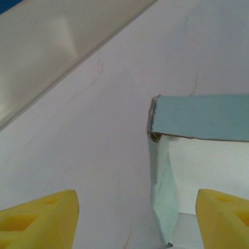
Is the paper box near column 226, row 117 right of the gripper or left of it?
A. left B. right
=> B.
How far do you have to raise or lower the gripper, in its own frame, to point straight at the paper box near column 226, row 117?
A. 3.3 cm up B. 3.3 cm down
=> A.
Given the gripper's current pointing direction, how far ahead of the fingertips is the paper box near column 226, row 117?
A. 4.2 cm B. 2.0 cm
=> B.
